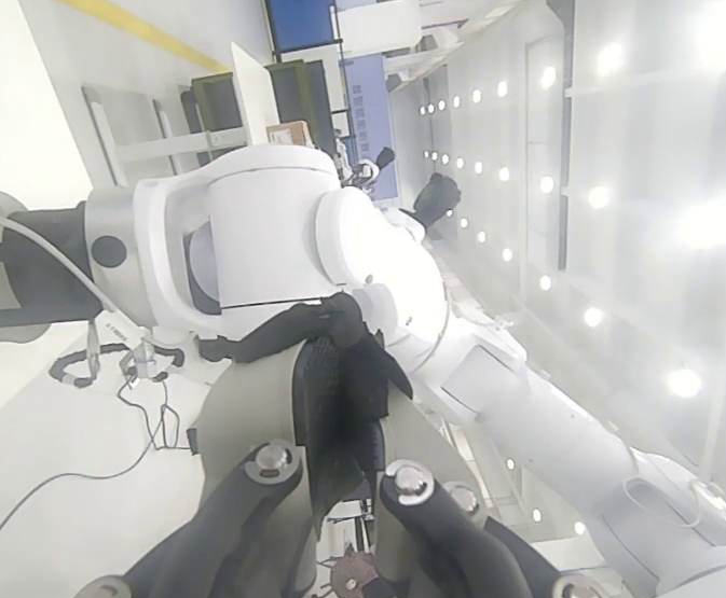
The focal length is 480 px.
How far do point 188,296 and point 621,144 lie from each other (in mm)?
5824

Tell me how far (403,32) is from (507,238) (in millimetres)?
2897

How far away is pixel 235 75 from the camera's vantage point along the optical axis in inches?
69.16

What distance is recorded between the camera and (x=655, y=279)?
4882 millimetres

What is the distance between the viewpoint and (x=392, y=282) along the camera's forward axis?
0.962ft

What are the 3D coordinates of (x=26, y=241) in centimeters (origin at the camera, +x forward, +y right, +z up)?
(22.4, -15.6, 2.4)

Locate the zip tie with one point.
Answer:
[336,334]

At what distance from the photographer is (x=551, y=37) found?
612.6 cm

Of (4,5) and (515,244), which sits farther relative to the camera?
(515,244)

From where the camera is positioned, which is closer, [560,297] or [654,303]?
[654,303]

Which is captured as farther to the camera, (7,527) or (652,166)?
(652,166)

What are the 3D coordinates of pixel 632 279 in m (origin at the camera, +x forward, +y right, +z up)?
(5.128, 2.800, 0.140)

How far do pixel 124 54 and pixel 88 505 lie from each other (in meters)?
1.94

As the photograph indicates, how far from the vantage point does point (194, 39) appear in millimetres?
3342

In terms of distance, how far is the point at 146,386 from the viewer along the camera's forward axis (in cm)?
183.7

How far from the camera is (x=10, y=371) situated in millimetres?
394

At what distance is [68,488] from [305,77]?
250.5cm

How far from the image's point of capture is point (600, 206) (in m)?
5.50
